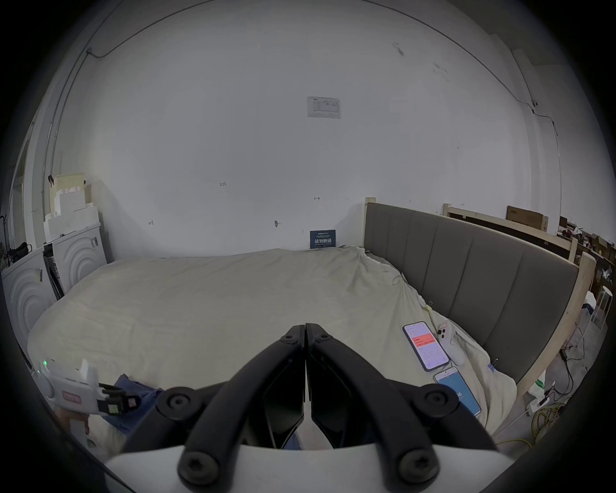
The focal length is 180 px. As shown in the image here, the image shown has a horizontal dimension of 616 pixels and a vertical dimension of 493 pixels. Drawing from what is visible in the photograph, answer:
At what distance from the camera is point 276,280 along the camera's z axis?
2.564 feet

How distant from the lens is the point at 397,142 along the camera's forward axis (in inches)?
43.43

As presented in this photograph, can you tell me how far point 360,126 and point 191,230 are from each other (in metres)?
1.378

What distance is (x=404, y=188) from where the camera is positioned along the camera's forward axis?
3.981 ft

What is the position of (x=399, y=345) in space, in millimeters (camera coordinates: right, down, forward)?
(244, 261, 401)

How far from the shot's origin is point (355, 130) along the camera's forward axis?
3.455 ft

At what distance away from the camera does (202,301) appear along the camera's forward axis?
59.7 centimetres

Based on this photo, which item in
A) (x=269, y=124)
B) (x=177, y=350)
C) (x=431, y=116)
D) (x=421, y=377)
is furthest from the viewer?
(x=431, y=116)

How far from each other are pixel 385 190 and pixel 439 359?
3.743 feet

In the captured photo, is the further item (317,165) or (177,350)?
(317,165)

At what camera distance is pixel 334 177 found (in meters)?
1.137

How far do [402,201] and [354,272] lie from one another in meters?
0.813

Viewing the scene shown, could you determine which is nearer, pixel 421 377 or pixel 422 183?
pixel 421 377

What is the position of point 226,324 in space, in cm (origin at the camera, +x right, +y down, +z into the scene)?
(-25.3, 24.0, 49.6)

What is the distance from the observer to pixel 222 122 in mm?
931

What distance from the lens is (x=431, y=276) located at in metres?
0.537

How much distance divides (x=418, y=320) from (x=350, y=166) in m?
1.011

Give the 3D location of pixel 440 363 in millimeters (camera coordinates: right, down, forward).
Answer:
(327, 287, 311)

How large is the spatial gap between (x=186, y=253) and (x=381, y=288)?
1274 mm

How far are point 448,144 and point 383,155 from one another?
2.479 ft

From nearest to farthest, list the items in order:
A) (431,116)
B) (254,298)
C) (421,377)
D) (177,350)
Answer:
(421,377), (177,350), (254,298), (431,116)

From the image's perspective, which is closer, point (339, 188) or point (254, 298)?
point (254, 298)

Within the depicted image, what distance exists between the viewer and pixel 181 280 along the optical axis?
2.443 ft
